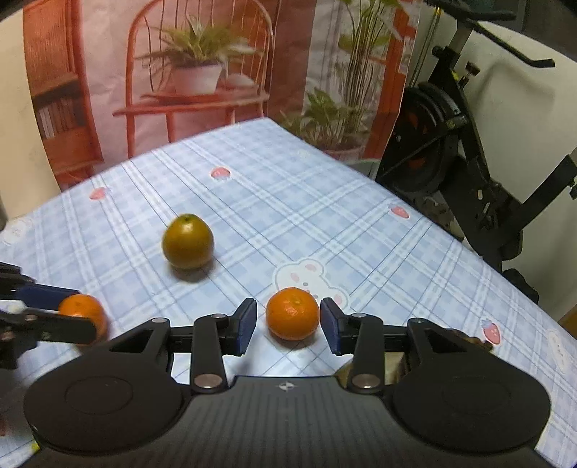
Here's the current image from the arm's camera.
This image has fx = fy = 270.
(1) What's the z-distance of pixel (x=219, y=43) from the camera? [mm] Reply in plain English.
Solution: Roughly 556 millimeters.
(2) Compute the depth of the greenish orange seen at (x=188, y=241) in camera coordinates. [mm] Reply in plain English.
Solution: Close to 188 millimeters.
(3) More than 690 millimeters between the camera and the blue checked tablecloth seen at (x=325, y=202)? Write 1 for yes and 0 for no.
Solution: 0
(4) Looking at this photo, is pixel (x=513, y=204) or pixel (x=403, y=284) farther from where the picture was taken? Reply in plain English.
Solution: Pixel (x=513, y=204) sits farther back.
